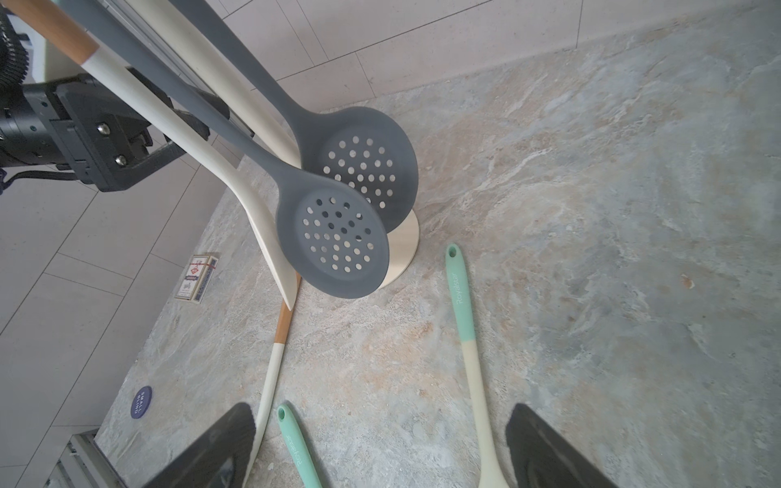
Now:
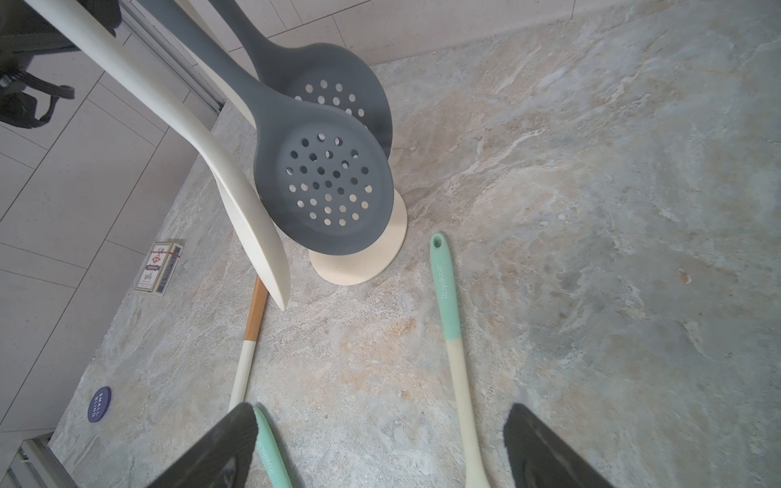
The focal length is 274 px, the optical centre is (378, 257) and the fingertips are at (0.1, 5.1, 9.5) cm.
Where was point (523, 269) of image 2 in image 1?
[533, 277]
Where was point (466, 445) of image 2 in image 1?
[481, 440]
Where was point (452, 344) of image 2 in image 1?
[467, 346]
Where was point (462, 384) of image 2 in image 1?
[477, 383]
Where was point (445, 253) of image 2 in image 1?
[459, 262]
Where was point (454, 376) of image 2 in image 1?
[469, 376]
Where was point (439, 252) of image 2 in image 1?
[453, 262]
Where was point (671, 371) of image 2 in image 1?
[677, 370]
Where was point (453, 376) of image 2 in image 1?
[468, 376]
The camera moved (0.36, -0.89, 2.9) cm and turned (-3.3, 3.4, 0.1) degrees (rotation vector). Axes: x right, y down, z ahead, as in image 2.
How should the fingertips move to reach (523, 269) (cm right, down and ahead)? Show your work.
Match in image 1: (533, 277)
Lens distortion: small
With the camera's turn undone = (533, 277) rotated by (3.3, -3.4, -0.1) degrees = (512, 261)
Parallax in x = 512 - 523 = -11 px
Pixels from centre = 512 - 378 = 134 px
Depth = (focal length × move right - pixels from centre × move ahead) / parallax = (274 × 0.36 - 134 × 2.9) / (-11) = (98.64 - 388.6) / (-11) = -289.96 / (-11) = 26.4 cm
Right of the camera = (x - centre x) × depth / focal length = (523 - 378) × 26.4 / 274 = 14.0 cm
Down from the camera = (y - centre y) × depth / focal length = (269 - 257) × 26.4 / 274 = 1.2 cm
From the fingertips = (right, down, depth) - fingertips = (14.0, 1.2, 26.4) - (0.1, 5.1, 9.5) = (13.9, -3.9, 16.9) cm
Between the fingers? no
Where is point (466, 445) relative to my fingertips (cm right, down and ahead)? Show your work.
Match in image 1: (481, 440)
Lens distortion: small
With the camera's turn undone = (481, 440) rotated by (3.3, -3.4, -0.1) degrees = (460, 415)
Parallax in y = 415 - 445 = -30 px
Pixels from centre = 415 - 257 = 158 px
Depth = (focal length × move down - pixels from centre × move ahead) / parallax = (274 × (-0.89) - 158 × 2.9) / (-30) = (-243.86 - 458.2) / (-30) = -702.06 / (-30) = 23.4 cm
Right of the camera ≈ 7.6 cm
Down from the camera ≈ 14.9 cm
From the fingertips = (right, down, depth) - fingertips = (7.6, 14.9, 23.4) - (0.1, 5.1, 9.5) = (7.5, 9.8, 13.9) cm
Between the fingers? no
